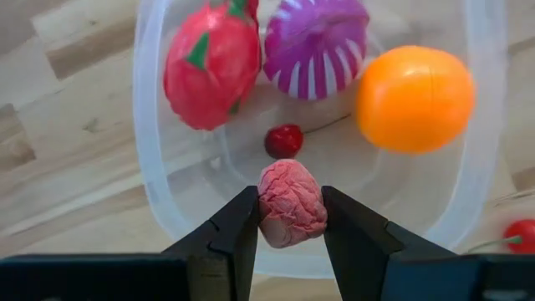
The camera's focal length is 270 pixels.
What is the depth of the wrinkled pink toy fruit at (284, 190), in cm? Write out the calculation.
Real size: about 2.9 cm
Endpoints: (276, 162), (299, 242)
Size in the image = sqrt((299 - 276)^2 + (242 - 162)^2) = 83 px
Distance = focal length * real size / size in the image = 270 * 2.9 / 83 = 9.4 cm
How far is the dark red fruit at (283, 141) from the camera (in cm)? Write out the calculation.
Real size: about 2.2 cm
Endpoints: (264, 143), (302, 140)
Size in the image = sqrt((302 - 264)^2 + (143 - 140)^2) = 38 px
Distance = focal length * real size / size in the image = 270 * 2.2 / 38 = 15.6 cm
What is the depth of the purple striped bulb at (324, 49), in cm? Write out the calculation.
Real size: about 4.7 cm
Endpoints: (265, 45), (365, 52)
Size in the image = sqrt((365 - 265)^2 + (52 - 45)^2) = 100 px
Distance = focal length * real size / size in the image = 270 * 4.7 / 100 = 12.7 cm
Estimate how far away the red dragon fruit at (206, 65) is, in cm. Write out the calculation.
Real size: about 4.6 cm
Endpoints: (165, 65), (260, 65)
Size in the image = 260 - 165 = 95 px
Distance = focal length * real size / size in the image = 270 * 4.6 / 95 = 13.1 cm
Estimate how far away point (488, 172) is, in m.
0.167
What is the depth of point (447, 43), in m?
0.160
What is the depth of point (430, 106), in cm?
11.6
